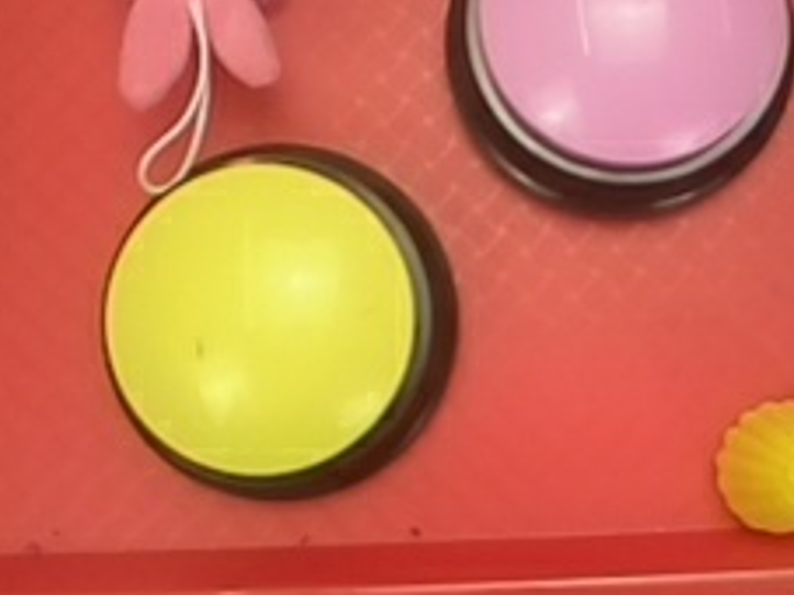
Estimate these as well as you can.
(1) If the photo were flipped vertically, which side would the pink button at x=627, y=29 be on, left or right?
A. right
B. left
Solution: A. right
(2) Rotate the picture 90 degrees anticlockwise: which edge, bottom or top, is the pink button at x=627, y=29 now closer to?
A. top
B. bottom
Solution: A. top
